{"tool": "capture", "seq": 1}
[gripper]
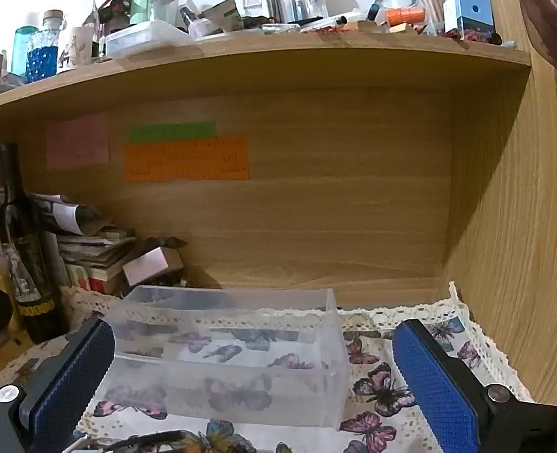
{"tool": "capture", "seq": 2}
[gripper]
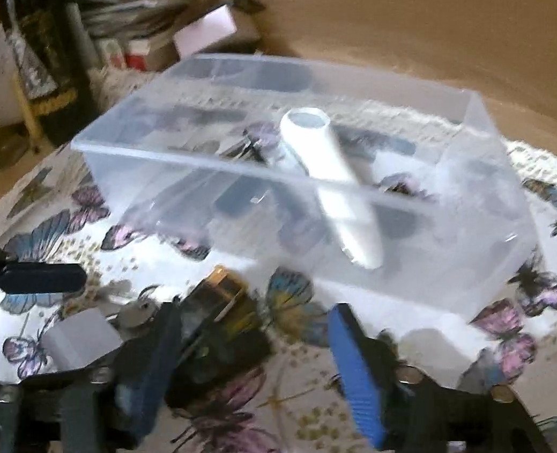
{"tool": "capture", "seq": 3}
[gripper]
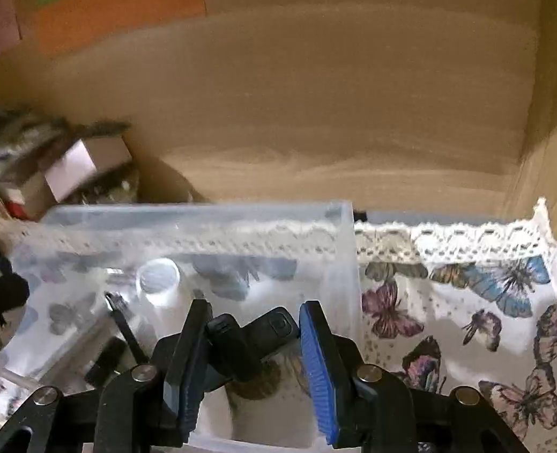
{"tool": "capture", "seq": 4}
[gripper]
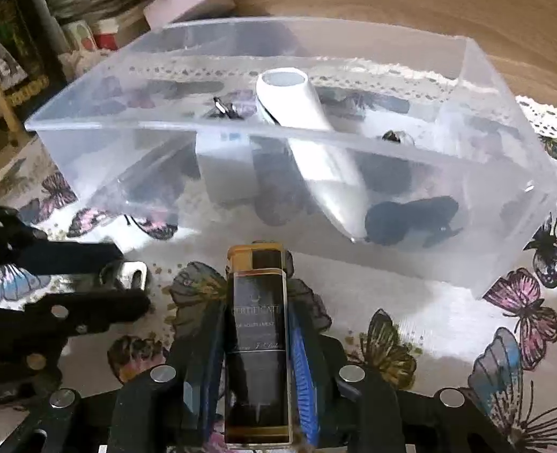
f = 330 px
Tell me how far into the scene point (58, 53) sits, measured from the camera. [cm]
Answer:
26.4
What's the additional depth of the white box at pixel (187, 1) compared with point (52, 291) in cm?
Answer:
9.8
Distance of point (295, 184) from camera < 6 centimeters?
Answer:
no
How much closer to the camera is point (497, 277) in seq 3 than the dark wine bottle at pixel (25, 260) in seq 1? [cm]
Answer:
11.0
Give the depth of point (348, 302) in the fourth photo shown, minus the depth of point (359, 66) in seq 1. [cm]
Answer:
-16.5
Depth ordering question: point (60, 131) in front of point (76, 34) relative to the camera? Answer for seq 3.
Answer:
no
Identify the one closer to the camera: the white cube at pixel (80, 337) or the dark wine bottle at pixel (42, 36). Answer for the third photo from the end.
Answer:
white cube
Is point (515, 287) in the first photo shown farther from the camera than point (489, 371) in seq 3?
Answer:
yes
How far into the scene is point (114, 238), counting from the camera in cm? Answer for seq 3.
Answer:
29.0
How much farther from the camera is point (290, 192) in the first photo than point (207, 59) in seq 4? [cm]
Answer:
22.0
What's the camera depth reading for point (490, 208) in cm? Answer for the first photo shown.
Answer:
34.3
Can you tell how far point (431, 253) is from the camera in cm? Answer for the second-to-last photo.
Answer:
26.4
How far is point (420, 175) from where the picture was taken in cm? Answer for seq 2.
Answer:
25.8
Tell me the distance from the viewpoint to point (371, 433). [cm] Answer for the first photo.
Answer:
25.3
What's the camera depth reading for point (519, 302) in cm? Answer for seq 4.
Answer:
13.5
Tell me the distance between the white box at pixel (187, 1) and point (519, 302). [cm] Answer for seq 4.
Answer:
34.7
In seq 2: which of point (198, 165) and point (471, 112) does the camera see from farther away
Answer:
point (471, 112)
